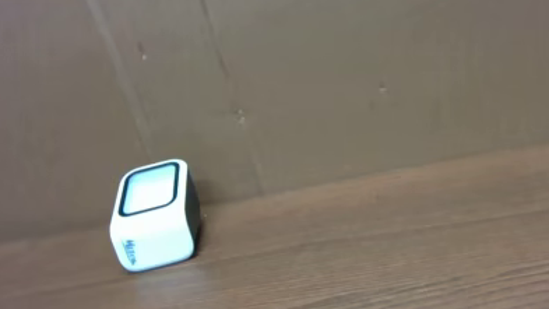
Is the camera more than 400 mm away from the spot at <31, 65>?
Yes.
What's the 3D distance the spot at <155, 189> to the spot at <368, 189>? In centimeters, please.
26.8 cm.
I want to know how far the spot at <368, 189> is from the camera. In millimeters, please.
588 mm.
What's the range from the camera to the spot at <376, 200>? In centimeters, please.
55.2 cm.
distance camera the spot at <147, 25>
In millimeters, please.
611 mm.
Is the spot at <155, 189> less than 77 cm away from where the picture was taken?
Yes.
